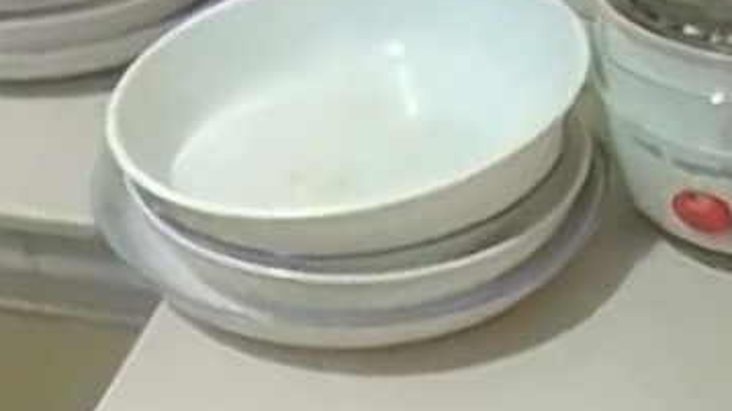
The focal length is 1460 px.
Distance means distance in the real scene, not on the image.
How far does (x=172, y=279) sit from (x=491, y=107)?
0.157 m

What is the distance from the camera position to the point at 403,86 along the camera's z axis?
679mm

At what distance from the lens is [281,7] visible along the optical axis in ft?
2.317

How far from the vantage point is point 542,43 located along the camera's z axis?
0.639m

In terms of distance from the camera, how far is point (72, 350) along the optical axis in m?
0.813

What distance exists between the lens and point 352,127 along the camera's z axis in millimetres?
682

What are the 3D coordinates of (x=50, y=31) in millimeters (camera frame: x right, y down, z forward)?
(-159, -88, 752)

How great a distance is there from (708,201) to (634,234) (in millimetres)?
63

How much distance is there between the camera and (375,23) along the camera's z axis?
688mm

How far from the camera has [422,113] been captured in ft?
2.206

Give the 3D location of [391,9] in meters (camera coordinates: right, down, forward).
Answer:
(0.012, -0.092, 0.685)

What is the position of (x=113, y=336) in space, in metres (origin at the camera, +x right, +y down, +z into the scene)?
(-0.134, 0.070, 0.797)

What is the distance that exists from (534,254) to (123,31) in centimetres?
27.2

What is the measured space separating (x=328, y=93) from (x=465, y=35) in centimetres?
7.3

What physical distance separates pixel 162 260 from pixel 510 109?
16.3cm

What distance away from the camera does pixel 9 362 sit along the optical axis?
0.829m

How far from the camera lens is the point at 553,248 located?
1.957ft

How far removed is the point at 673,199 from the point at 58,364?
379 millimetres
